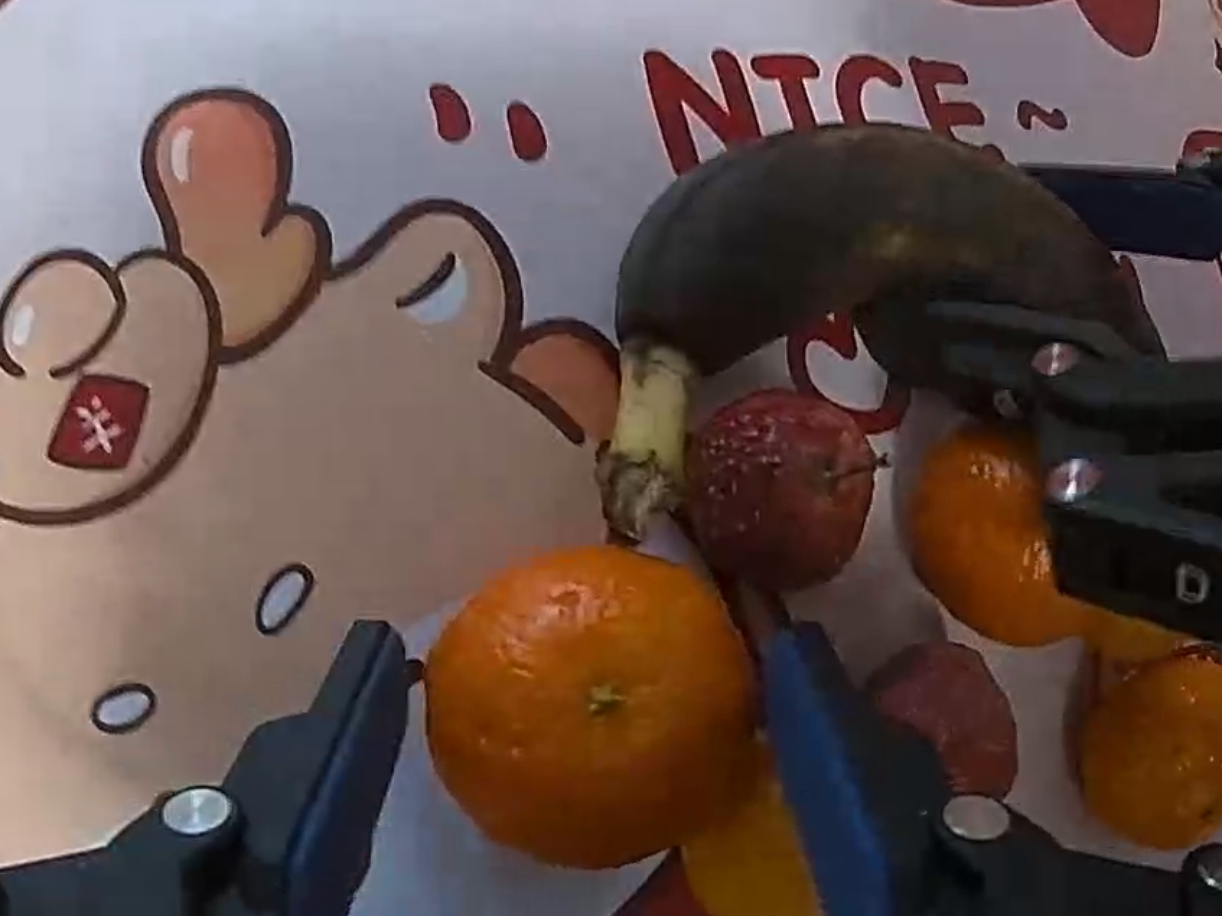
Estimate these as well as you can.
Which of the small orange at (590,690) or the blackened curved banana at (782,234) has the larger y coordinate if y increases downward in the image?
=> the small orange
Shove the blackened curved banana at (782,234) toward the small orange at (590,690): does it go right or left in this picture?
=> left
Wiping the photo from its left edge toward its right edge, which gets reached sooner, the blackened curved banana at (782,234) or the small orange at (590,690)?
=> the small orange
